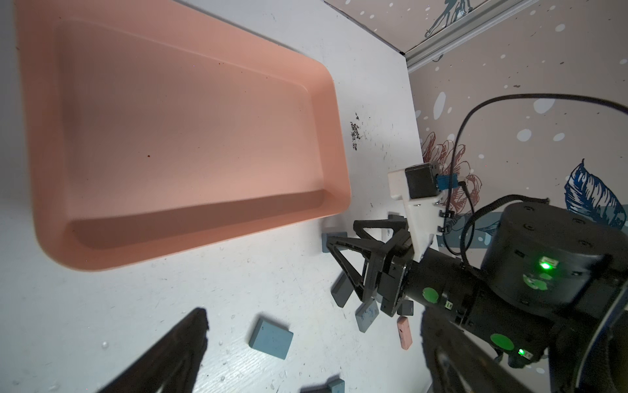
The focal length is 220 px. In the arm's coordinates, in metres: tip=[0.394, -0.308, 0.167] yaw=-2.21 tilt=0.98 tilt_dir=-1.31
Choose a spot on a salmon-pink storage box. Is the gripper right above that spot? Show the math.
Salmon-pink storage box: pixel (184, 134)
Where the gripper would land: (201, 281)
Gap right in the image ≈ -0.031 m
Gap up in the image ≈ 0.124 m
Image right, in the arm's axes = (cos(yaw), sin(yaw)) = (cos(-2.21), sin(-2.21)) = (-0.597, -0.803)
Image up, in the arm's axes = (-sin(yaw), cos(yaw)) = (0.803, -0.597)
Move = gap right × image right + gap up × image up = -0.031 × (-0.597, -0.803) + 0.124 × (0.803, -0.597) = (0.118, -0.049) m
New position = tip + move = (0.394, -0.308) + (0.118, -0.049) = (0.512, -0.357) m
Distance to move = √(0.118² + (-0.049)²) = 0.128 m
Lined up (within 0.02 m)? 0.128 ≥ 0.02, so no
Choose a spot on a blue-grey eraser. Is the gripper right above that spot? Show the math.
Blue-grey eraser: pixel (271, 339)
Where the gripper would land: (201, 281)
Gap right in the image ≈ 0.072 m
Gap up in the image ≈ -0.058 m
Image right, in the arm's axes = (cos(yaw), sin(yaw)) = (cos(-2.21), sin(-2.21)) = (-0.597, -0.803)
Image up, in the arm's axes = (-sin(yaw), cos(yaw)) = (0.803, -0.597)
Move = gap right × image right + gap up × image up = 0.072 × (-0.597, -0.803) + (-0.058) × (0.803, -0.597) = (-0.090, -0.023) m
New position = tip + move = (0.394, -0.308) + (-0.090, -0.023) = (0.304, -0.331) m
Distance to move = √((-0.090)² + (-0.023)²) = 0.093 m
Lined up (within 0.02 m)? 0.093 ≥ 0.02, so no
